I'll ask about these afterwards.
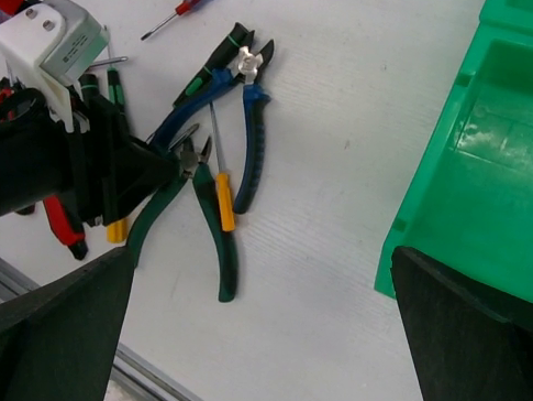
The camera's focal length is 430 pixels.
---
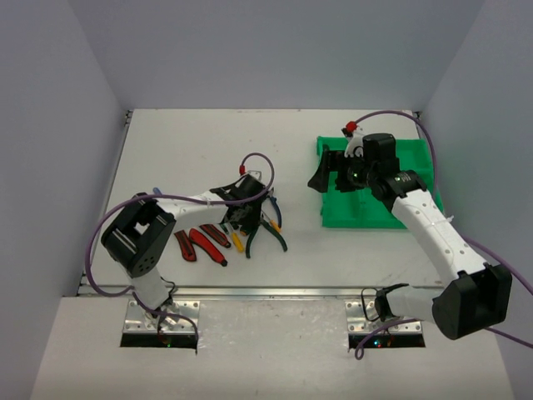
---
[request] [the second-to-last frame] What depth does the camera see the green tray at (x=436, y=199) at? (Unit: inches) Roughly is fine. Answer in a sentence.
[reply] The camera is separated from the green tray at (x=436, y=199) by 12 in.
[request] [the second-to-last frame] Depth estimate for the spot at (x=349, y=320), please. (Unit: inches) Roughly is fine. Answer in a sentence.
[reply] Seen from the camera, the spot at (x=349, y=320) lies at a depth of 14 in.
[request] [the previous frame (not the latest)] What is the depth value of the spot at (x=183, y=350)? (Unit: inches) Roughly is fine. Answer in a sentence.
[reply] The depth of the spot at (x=183, y=350) is 16 in.
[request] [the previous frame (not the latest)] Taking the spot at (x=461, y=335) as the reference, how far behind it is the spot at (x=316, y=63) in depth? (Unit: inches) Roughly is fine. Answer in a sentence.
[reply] Relative to the spot at (x=461, y=335), the spot at (x=316, y=63) is further back by 10 in.
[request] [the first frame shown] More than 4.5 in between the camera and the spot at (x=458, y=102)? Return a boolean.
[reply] True
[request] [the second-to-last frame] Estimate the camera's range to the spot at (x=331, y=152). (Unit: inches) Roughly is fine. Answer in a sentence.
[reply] The spot at (x=331, y=152) lies at roughly 14 in from the camera.
